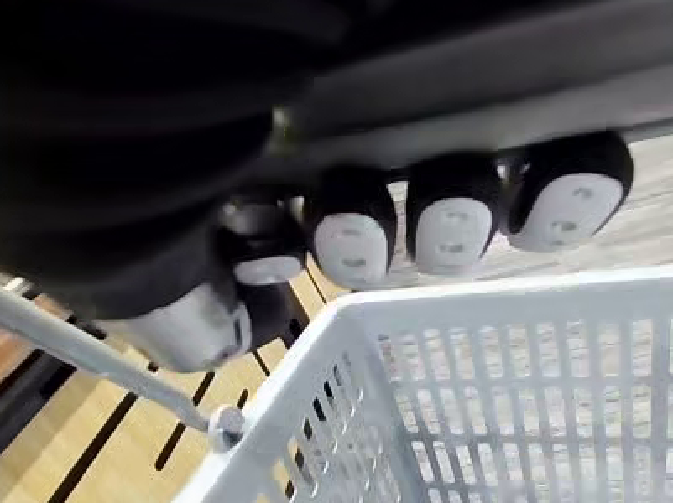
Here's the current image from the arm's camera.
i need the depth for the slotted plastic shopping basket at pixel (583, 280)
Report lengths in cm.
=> It's roughly 26.0 cm from the lens.
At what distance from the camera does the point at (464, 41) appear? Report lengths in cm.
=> Its depth is about 7.0 cm.
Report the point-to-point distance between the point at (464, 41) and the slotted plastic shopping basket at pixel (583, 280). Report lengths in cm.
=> My estimate is 22.5 cm.
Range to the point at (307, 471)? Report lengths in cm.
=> Roughly 25.4 cm from the viewpoint.
